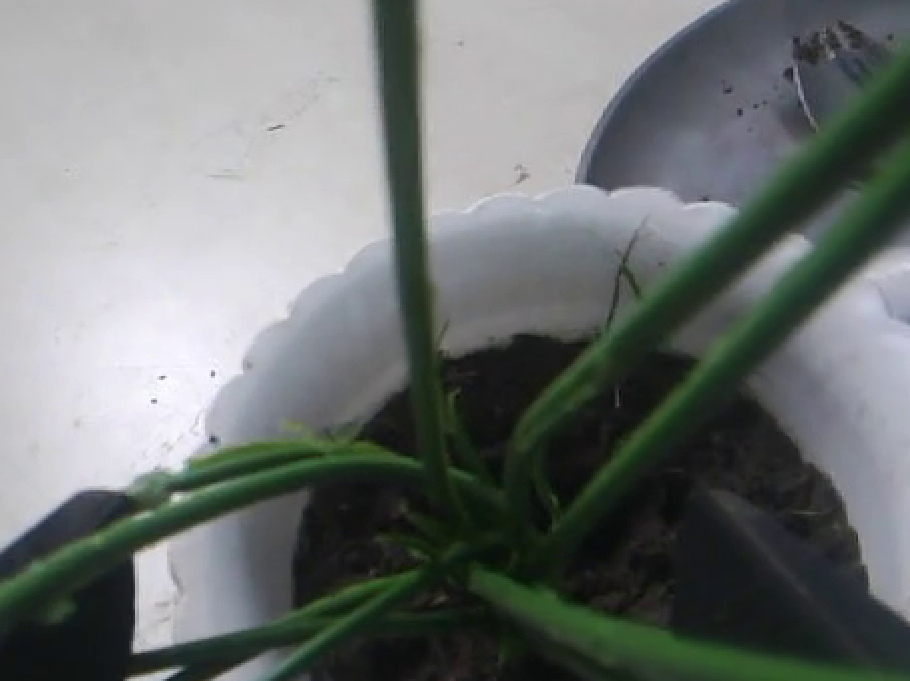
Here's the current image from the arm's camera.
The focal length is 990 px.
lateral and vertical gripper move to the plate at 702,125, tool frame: 0.083 m right, 0.021 m up.
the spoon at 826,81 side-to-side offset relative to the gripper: 0.113 m right.
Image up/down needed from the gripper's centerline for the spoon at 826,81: Up.
